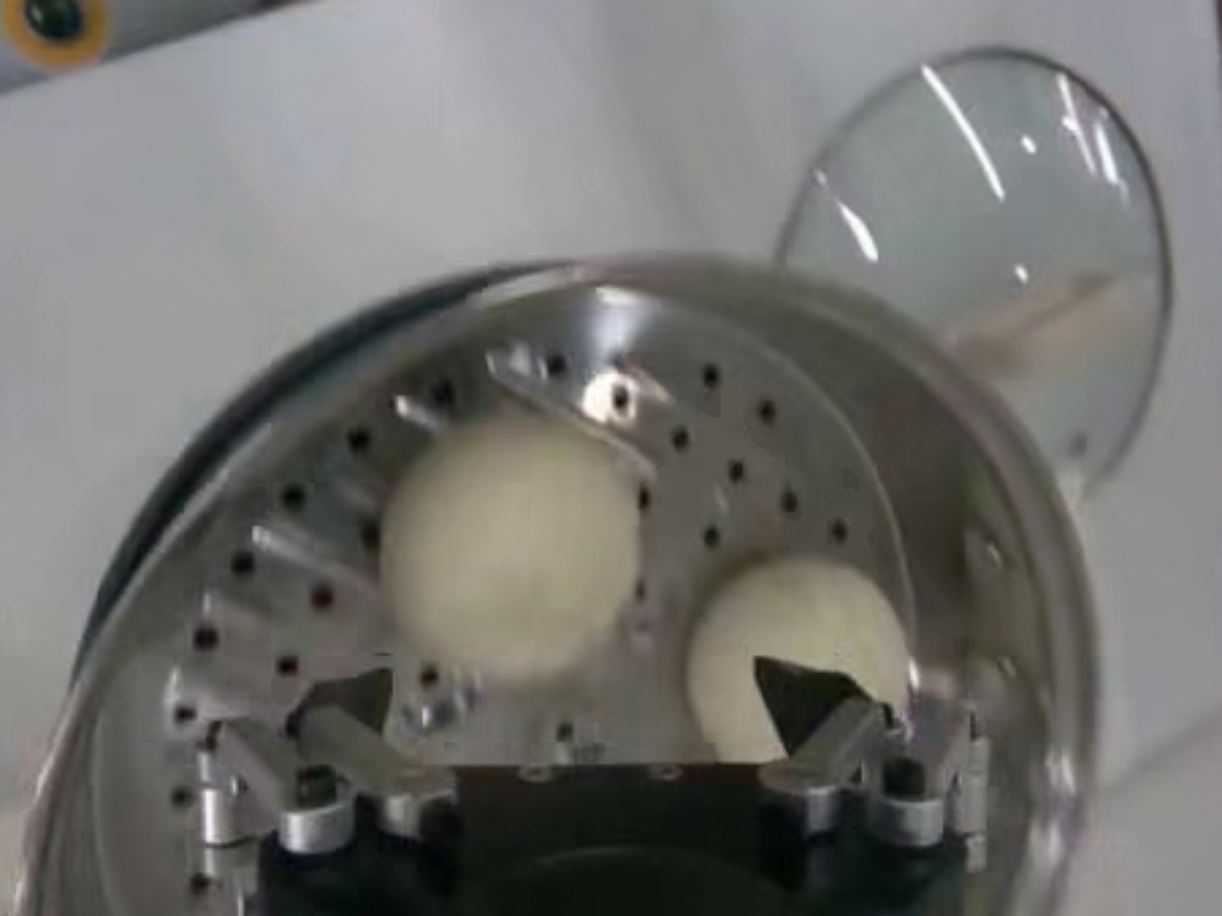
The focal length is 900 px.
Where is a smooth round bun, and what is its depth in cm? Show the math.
Position in the image: (510, 532)
Edge pixels: (510, 415), (510, 681)
Span in the image = 681 − 415 = 266 px
Real span ≈ 7.5 cm
Distance = focal length × real span ÷ span in the image = 900 × 7.5 ÷ 266 = 25.4 cm
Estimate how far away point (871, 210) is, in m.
0.47
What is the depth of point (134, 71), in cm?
35.4
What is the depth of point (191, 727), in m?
0.25
